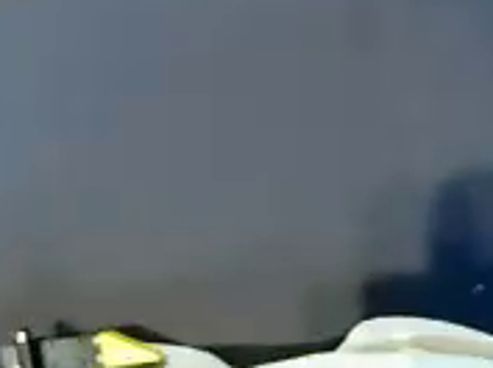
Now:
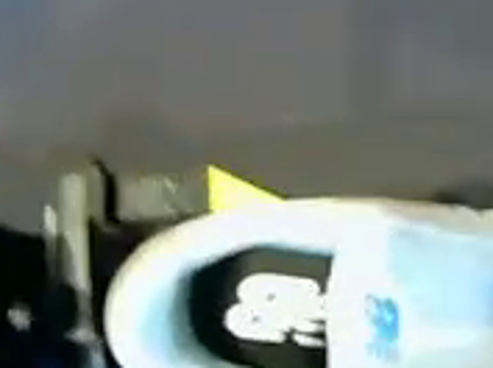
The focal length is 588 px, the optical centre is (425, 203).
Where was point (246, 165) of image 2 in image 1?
[136, 310]
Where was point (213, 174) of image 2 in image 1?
[103, 340]
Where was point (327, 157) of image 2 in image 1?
[193, 300]
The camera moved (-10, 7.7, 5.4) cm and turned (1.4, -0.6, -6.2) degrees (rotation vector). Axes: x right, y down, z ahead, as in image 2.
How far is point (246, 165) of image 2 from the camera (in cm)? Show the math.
Same point in image 1: (136, 310)
Lens distortion: too large to triangulate
Estimated depth ≈ 29.5 cm
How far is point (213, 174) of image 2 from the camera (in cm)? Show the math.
Same point in image 1: (103, 340)
Lens distortion: too large to triangulate
Estimated depth ≈ 24.7 cm
